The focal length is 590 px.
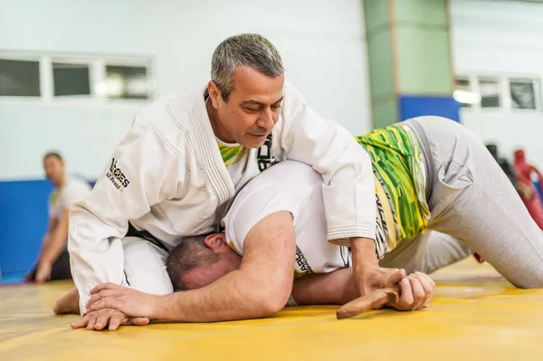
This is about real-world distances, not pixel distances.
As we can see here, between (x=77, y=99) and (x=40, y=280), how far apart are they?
298cm

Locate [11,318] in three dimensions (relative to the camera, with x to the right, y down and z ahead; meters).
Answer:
(-0.99, 0.53, 2.22)

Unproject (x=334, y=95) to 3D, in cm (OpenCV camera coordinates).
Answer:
(87, -117, 806)

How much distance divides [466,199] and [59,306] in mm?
1547

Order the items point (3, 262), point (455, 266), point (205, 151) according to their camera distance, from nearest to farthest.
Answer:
point (205, 151), point (455, 266), point (3, 262)

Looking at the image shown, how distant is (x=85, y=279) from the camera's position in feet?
5.89

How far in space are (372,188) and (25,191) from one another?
5840 millimetres

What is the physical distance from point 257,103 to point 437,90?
267 inches

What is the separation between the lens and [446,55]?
8.15 m

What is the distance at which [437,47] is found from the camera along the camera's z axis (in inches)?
321

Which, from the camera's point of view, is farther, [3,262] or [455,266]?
[3,262]

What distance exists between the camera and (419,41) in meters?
8.02

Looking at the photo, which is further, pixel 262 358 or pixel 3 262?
pixel 3 262

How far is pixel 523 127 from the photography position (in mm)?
9148

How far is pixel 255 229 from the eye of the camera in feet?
5.63

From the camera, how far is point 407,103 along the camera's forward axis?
25.4 ft

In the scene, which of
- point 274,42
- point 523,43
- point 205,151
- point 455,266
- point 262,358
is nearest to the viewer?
point 262,358

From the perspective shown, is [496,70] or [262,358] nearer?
[262,358]

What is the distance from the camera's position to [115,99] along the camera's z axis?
7.29 meters

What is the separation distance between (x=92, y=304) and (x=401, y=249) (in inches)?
49.3

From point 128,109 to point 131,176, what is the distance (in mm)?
5671

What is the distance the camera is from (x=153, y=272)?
1914 millimetres

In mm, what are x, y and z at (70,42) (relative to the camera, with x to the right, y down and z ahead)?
(-2420, -1664, 7035)
